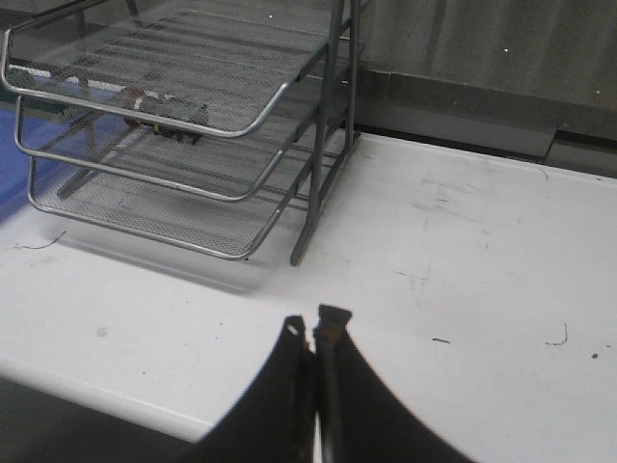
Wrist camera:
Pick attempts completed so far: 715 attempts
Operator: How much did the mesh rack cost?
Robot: Can't tell from the photo
Operator: What depth would a depth sensor at the camera report for pixel x=453, y=116? Answer in a sentence.
Robot: The range from the camera to pixel x=453, y=116 is 64.8 cm.
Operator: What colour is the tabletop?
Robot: White
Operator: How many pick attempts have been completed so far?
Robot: So far, 715 pick attempts have been completed.
Operator: Estimate the distance between the camera and the rack @ x=232, y=135. Answer in a sentence.
Robot: The camera is separated from the rack @ x=232, y=135 by 35.8 cm.
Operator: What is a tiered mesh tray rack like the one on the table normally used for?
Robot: It is normally used for holding and sorting papers or other small items.
